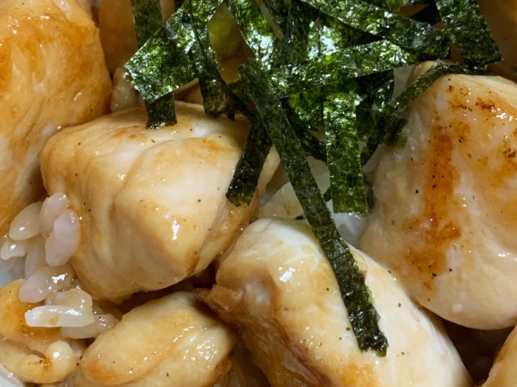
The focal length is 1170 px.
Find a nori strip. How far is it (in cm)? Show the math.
Location: (317, 211)
Edges: (246, 61), (380, 352)
Apparent size = √((380 - 246)² + (352 - 61)²) = 320 px
True size ≈ 4.6 cm
Depth = focal length × true size / apparent size = 1170 × 4.6 / 320 = 16.8 cm
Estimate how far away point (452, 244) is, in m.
0.166
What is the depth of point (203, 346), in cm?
16.7
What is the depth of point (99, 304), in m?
0.178
